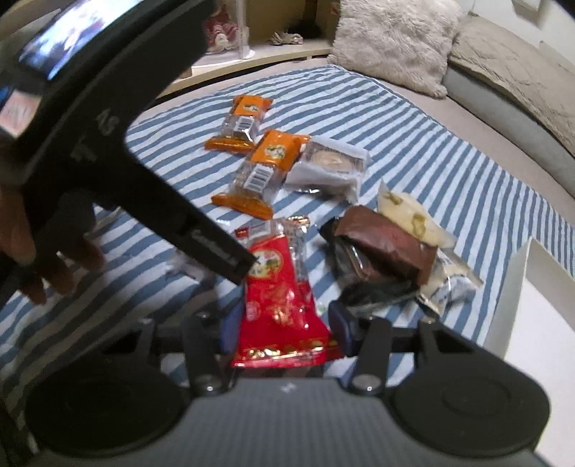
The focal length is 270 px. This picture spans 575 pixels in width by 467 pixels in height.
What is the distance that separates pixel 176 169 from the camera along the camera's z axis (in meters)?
0.262

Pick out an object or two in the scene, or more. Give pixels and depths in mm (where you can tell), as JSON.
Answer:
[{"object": "fluffy pillow", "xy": [395, 43], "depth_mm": 485}, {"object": "sofa cushion", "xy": [521, 72]}, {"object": "red packet", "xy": [279, 287], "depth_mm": 132}, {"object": "white box", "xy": [539, 323]}]

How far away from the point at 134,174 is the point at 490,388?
13.4cm

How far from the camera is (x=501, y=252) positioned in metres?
0.262

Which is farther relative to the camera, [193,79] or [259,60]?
[259,60]

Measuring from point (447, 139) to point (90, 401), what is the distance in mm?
554

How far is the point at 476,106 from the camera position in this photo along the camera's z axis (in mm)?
579

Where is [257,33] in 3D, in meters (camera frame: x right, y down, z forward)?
(-0.092, -0.653, 0.629)

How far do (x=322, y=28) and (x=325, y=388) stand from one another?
1087 millimetres

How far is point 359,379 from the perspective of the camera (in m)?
0.058

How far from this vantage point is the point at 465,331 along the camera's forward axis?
7.69 inches

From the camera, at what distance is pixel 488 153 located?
0.444m

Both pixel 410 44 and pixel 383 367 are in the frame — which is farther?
pixel 410 44

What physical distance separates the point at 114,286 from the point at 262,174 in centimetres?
16.3

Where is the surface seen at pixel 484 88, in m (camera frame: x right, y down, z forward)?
(0.592, -0.469, 0.529)

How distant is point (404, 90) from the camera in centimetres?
57.5

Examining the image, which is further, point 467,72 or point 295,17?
point 295,17

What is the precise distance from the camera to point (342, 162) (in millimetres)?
275
